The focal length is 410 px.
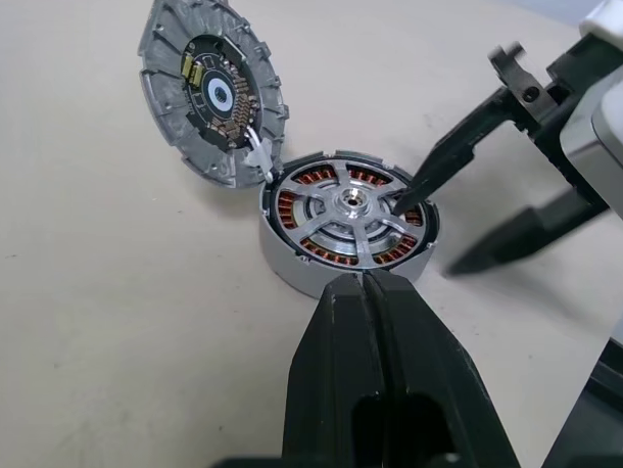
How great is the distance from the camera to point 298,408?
2.46 inches

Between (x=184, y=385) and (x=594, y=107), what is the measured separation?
0.17 meters

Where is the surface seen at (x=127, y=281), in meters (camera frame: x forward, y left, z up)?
(0.166, 0.076, -0.020)

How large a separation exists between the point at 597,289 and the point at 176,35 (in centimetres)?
23.8

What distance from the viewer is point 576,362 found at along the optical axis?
0.18 meters

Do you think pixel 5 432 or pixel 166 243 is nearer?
pixel 5 432

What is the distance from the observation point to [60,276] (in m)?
0.16

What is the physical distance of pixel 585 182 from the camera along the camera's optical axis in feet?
0.50

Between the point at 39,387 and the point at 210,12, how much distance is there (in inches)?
6.33

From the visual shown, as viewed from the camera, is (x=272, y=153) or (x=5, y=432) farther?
(x=272, y=153)

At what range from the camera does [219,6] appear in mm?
178

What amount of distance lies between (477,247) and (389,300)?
140 millimetres

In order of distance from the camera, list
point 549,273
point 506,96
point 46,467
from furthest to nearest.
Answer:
1. point 549,273
2. point 506,96
3. point 46,467

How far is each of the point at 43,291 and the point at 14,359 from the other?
0.03 metres

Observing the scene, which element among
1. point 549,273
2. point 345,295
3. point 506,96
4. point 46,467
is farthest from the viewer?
point 549,273

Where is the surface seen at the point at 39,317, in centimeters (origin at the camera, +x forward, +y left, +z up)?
(15.0, 10.2, -3.1)

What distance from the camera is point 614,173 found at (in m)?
0.13

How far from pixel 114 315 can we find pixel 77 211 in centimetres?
6.2

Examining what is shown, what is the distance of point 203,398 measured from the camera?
0.14 meters

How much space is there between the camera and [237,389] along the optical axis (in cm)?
14.5

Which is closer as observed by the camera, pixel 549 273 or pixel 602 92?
pixel 602 92

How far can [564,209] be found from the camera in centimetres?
16.6

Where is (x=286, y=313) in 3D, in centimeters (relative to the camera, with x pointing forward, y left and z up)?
(17.0, 1.0, -3.4)
